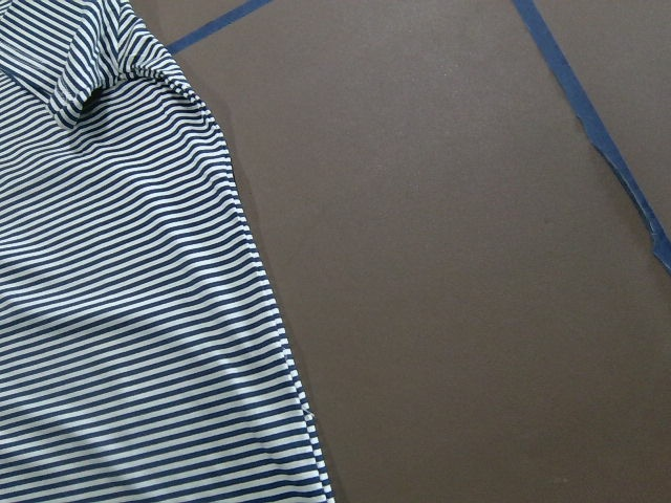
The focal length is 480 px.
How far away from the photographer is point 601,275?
0.807 feet

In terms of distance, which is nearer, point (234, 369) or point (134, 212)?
point (234, 369)

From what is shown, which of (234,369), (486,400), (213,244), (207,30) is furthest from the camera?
(207,30)

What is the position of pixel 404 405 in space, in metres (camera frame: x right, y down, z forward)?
(0.036, 0.083, 0.259)

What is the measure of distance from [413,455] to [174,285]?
0.176 meters

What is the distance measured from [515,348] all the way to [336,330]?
0.317 feet

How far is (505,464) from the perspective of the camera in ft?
0.787

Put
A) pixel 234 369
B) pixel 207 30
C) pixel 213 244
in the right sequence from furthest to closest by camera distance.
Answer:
1. pixel 207 30
2. pixel 213 244
3. pixel 234 369

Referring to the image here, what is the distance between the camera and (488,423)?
0.807ft

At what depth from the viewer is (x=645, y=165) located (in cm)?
25.1

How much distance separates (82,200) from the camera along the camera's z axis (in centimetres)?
34.1

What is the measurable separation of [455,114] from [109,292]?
0.247 metres

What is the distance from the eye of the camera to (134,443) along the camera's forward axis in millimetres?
294

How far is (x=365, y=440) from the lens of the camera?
0.261 metres

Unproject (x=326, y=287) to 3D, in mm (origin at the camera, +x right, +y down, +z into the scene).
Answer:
(-6, 22, 285)

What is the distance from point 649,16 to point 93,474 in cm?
42.0

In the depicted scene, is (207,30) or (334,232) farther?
(207,30)

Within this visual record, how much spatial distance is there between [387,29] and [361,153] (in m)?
0.084

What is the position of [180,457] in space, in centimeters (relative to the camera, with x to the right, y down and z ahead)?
(-9.2, 12.2, 28.5)

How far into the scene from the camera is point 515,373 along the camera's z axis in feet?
0.811

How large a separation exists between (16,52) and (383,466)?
41.9 centimetres

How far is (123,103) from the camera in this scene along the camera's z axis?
34.9cm

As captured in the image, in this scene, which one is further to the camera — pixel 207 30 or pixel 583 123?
pixel 207 30
